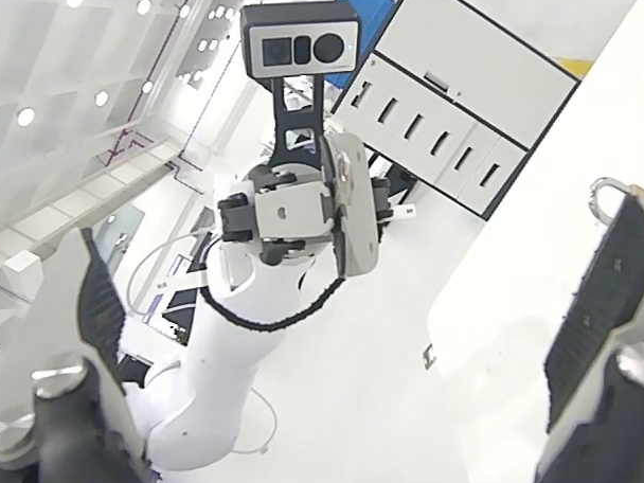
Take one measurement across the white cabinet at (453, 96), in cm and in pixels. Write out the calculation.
Actual span ≈ 84.0 cm
Opposite edges: (408, 170), (498, 24)
Apparent span = √((498 - 408)² + (170 - 24)²) = 172 px
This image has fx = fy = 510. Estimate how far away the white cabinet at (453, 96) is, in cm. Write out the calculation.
Depth = focal length · actual span / apparent span = 510 · 84.0 / 172 = 249.1 cm
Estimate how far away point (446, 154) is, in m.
2.64
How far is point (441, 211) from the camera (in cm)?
330.4
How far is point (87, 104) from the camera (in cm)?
564.3
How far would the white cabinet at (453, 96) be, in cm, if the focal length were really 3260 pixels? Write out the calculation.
Depth = focal length · actual span / apparent span = 3260 · 84.0 / 172 = 1592.1 cm
